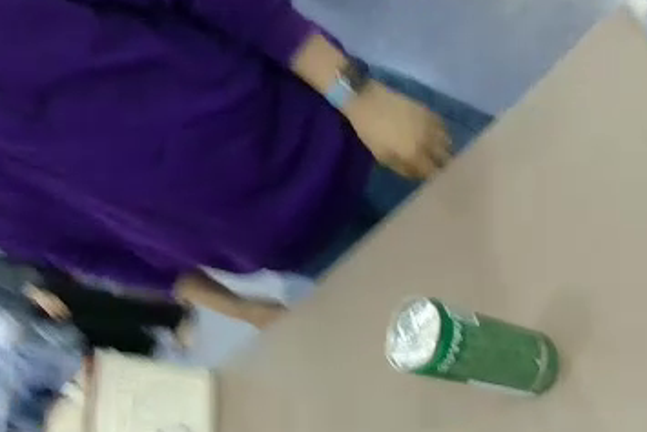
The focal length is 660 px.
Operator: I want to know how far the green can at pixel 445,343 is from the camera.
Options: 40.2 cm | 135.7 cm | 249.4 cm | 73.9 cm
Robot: 40.2 cm
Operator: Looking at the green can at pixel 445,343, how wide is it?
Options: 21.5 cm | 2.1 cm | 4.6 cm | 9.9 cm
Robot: 4.6 cm
